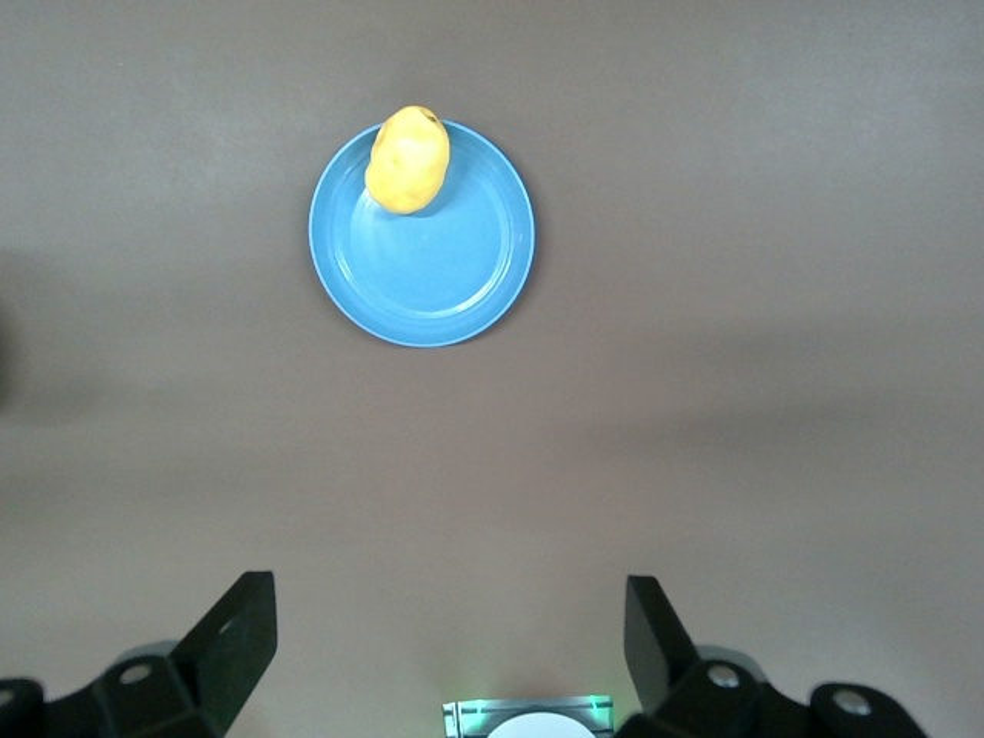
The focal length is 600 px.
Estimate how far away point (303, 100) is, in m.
0.52
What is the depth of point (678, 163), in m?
0.53
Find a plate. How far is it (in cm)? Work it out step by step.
Position in the image: (428, 277)
Edges: (311, 240), (534, 230)
Size in pixels = sqrt((534 - 311)^2 + (240 - 230)^2) = 223 px
Physical size ≈ 19.9 cm
Distance = focal length * physical size / size in pixels = 600 * 19.9 / 223 = 53.5 cm
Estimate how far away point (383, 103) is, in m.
0.52
